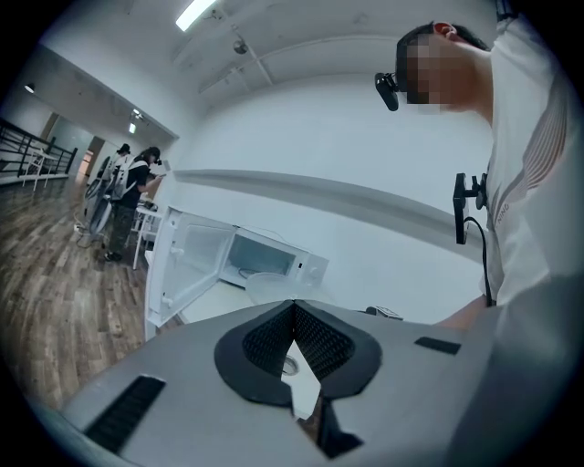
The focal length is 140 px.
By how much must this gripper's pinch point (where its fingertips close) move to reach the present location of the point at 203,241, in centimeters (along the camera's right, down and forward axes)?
(-24.6, -3.5, 22.5)

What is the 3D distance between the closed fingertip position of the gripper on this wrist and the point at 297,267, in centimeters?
50.5

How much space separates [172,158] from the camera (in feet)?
6.564

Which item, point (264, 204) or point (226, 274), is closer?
point (226, 274)

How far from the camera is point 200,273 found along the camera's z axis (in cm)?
37.4

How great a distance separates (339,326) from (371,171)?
0.929m

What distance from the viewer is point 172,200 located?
2031 mm

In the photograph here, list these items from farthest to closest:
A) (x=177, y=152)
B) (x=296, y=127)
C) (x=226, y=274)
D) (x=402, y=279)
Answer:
(x=177, y=152) → (x=296, y=127) → (x=402, y=279) → (x=226, y=274)

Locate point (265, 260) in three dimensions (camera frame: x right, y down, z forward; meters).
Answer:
(-0.161, 0.161, 0.835)

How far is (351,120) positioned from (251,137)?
0.990m

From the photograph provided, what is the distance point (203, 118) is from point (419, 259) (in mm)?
4047

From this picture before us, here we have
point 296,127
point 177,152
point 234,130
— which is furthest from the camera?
point 177,152

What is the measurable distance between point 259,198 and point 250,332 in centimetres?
124.9

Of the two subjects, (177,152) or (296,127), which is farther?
(177,152)

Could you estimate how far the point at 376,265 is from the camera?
77.0 centimetres

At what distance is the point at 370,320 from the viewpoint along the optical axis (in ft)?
0.247

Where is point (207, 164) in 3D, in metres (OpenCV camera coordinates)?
(-1.063, -0.883, 1.466)

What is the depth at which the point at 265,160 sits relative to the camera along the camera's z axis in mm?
1075

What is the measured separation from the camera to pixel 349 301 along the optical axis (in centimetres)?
78.0

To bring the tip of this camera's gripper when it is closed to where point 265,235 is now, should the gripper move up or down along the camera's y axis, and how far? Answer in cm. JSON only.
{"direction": "up", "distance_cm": 4.8}

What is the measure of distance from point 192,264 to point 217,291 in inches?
8.76

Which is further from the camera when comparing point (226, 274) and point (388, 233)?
point (388, 233)

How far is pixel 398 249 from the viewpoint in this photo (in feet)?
2.421

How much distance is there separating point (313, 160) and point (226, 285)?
942 millimetres

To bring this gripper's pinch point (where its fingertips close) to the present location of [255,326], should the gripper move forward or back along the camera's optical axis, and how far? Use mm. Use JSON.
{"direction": "back", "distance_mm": 42}

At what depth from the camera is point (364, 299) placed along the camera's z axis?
2.463 ft

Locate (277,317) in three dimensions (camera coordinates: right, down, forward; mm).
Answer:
(-10, 57, 86)
